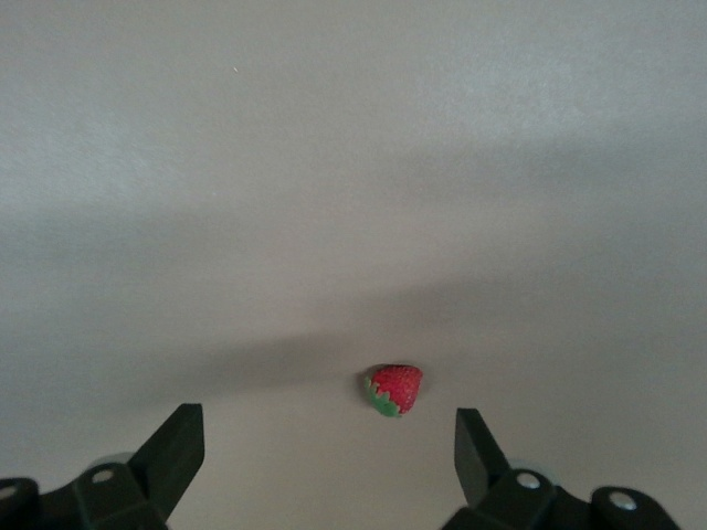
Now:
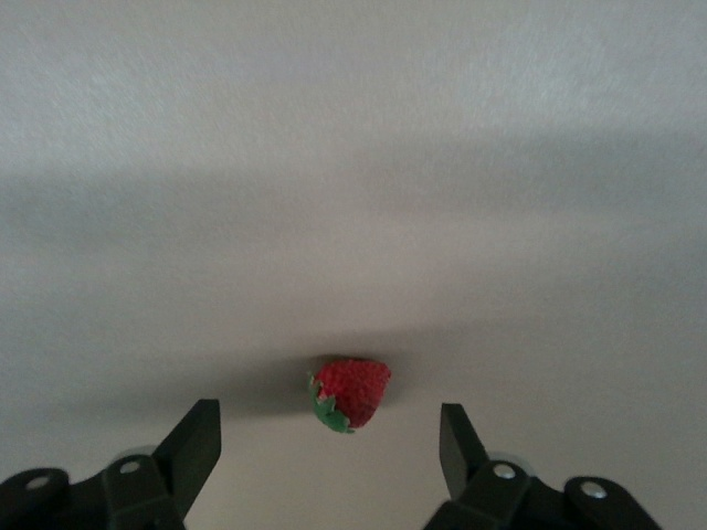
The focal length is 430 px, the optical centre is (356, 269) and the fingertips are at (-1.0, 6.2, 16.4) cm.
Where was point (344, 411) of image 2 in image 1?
[395, 401]
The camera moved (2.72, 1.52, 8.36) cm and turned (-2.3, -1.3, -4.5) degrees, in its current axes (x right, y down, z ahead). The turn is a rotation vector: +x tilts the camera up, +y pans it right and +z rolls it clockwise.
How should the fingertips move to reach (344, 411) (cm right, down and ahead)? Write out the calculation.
In image 1: (395, 401)
Lens distortion: small
With the camera's turn undone = (395, 401) rotated by (2.3, 1.3, 4.5) degrees = (395, 386)
Shift in x = 395 − 344 = 51 px
Pixels from centre = 395 − 356 = 39 px
Depth = (focal length × move right − pixels from centre × move ahead) ÷ shift = (430 × 2.72 − 39 × 8.36) ÷ 51 = (1169.6 − 326.04) ÷ 51 = 843.56 ÷ 51 = 16.5 cm
Right of the camera = (x − centre x) × depth ÷ focal length = (344 − 356) × 16.5 ÷ 430 = -0.5 cm
Down from the camera = (y − centre y) × depth ÷ focal length = (411 − 269) × 16.5 ÷ 430 = 5.4 cm
Offset = (right, down, depth) − fingertips = (-0.5, 5.4, 16.5) − (-1.0, 6.2, 16.4) = (0.5, -0.8, 0.1) cm
Would closing now pinch that exact spot? yes
